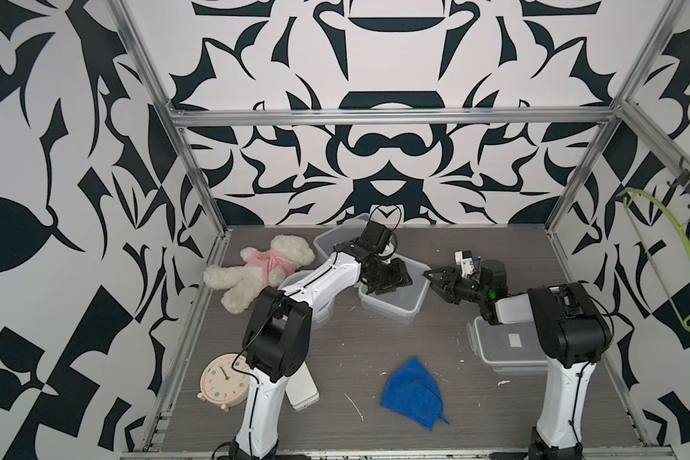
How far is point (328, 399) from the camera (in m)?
0.85
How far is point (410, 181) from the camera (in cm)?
113.0
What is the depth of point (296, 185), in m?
1.14
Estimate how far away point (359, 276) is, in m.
0.72
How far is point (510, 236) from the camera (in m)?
1.24
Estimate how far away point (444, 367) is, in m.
0.90
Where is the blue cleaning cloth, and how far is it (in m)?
(411, 392), 0.832 m
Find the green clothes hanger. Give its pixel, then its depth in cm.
(627, 204), 88.6 cm
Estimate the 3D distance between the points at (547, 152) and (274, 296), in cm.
93.3
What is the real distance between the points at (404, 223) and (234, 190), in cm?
59.1
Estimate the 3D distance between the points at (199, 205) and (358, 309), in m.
0.63
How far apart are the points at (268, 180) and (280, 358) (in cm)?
73.9
